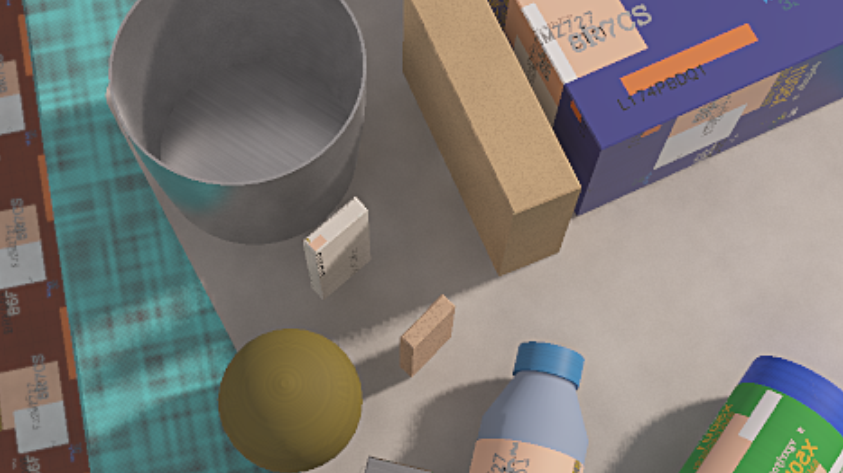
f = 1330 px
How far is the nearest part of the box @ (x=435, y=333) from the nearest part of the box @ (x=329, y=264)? approx. 4.6 centimetres
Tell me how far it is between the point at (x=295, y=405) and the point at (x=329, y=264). approx. 7.2 centimetres
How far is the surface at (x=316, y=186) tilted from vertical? approx. 4°
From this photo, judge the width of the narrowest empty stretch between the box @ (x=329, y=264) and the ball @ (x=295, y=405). approx. 2.5 centimetres
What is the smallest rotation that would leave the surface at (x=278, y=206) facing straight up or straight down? approx. 86°
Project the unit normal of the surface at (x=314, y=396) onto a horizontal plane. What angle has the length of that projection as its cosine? approx. 65°
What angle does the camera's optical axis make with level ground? approx. 70°
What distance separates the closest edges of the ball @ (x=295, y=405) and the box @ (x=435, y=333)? approx. 2.2 centimetres
